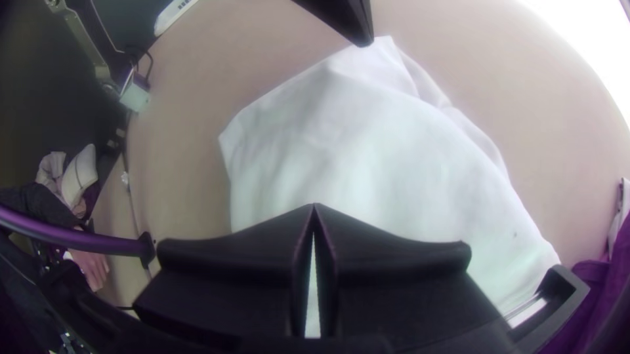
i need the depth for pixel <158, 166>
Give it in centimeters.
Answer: About 29.9 centimeters.
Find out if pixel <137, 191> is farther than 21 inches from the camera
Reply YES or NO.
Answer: NO.
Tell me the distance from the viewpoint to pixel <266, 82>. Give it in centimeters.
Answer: About 27.4 centimeters.
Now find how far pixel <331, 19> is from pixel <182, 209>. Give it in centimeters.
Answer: About 27.7 centimeters.
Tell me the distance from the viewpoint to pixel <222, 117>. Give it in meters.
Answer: About 0.279 meters.
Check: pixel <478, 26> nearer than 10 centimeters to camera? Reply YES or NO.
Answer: NO.
